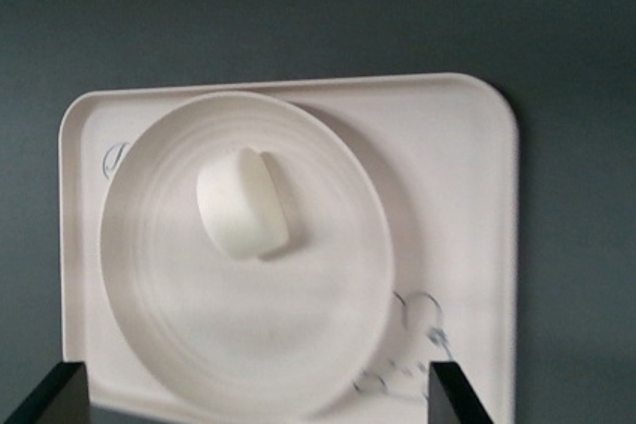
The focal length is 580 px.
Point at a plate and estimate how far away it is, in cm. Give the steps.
Pixel: (262, 339)
Opposite edges: (205, 94), (288, 418)
Size in the image = sqrt((288 - 205)**2 + (418 - 94)**2) = 334 px
Real size ~ 20.8 cm
Depth = focal length * real size / size in the image = 580 * 20.8 / 334 = 36.1 cm
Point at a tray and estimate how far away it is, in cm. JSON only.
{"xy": [433, 138], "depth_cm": 32.3}
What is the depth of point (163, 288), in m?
0.395
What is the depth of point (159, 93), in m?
0.391
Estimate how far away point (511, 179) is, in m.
0.308
